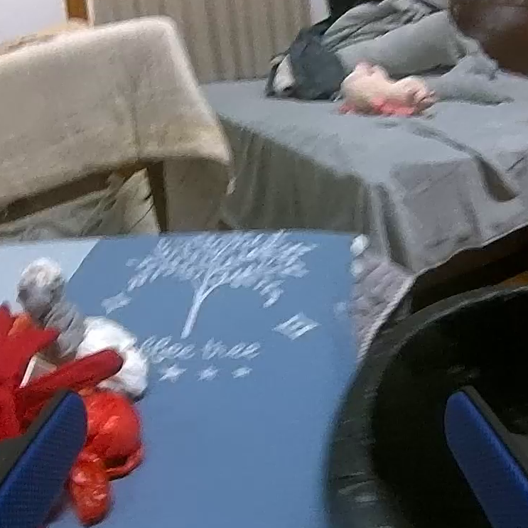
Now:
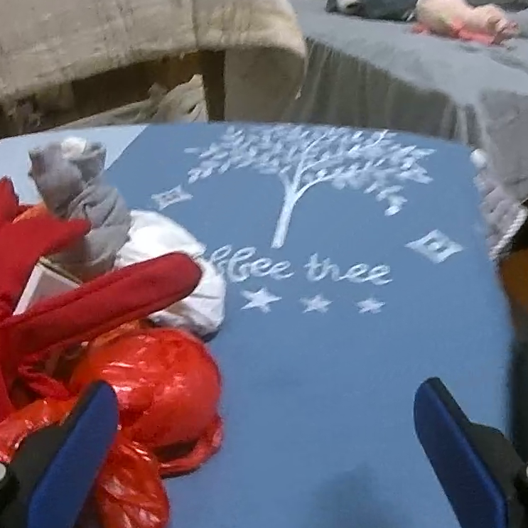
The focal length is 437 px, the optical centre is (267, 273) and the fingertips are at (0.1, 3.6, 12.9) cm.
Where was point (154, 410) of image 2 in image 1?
[101, 435]
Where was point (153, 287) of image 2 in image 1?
[99, 367]
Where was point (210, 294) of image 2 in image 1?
[137, 372]
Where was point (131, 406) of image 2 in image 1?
[87, 434]
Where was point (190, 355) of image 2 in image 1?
[121, 405]
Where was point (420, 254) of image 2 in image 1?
[282, 333]
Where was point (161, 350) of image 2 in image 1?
[105, 402]
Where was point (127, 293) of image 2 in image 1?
[84, 371]
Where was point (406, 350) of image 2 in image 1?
[263, 400]
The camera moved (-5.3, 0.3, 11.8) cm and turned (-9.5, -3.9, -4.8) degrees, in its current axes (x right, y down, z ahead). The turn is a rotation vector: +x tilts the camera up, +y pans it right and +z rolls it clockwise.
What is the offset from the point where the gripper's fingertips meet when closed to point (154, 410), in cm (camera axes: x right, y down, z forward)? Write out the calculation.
Same point in image 1: (101, 435)
Lens distortion: too large to triangulate
Depth ≈ 14.0 cm
Right of the camera ≈ -3.8 cm
Down from the camera ≈ 4.7 cm
Offset = (right, down, depth) - fingertips = (-3.8, 4.7, 14.0) - (0.1, 3.6, 12.9) = (-3.9, 1.1, 1.1) cm
Is that point where the fingertips would close? maybe
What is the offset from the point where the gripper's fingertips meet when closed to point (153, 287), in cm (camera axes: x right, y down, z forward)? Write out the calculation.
Same point in image 1: (99, 367)
Lens distortion: too large to triangulate
Depth ≈ 15.4 cm
Right of the camera = (x - centre x) × depth / focal length = (153 - 267) × 15.4 / 437 = -4.0 cm
Down from the camera = (y - centre y) × depth / focal length = (287 - 273) × 15.4 / 437 = 0.5 cm
Offset = (right, down, depth) - fingertips = (-4.0, 0.5, 15.4) - (0.1, 3.6, 12.9) = (-4.1, -3.1, 2.5) cm
Is that point where the fingertips would close? no
